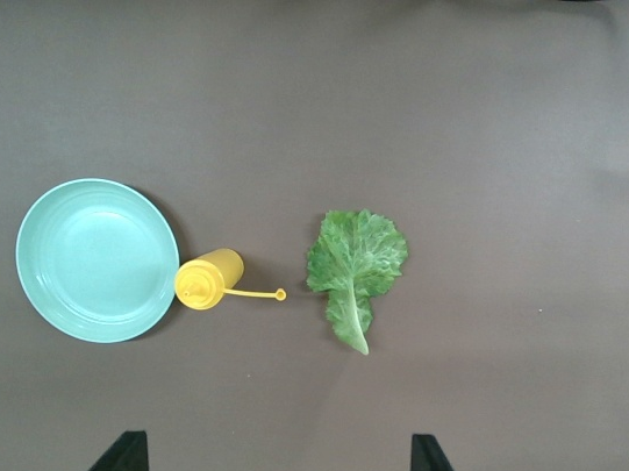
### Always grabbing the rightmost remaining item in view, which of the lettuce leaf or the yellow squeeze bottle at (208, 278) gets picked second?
the yellow squeeze bottle

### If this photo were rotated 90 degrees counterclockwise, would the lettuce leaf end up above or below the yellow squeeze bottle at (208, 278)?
above

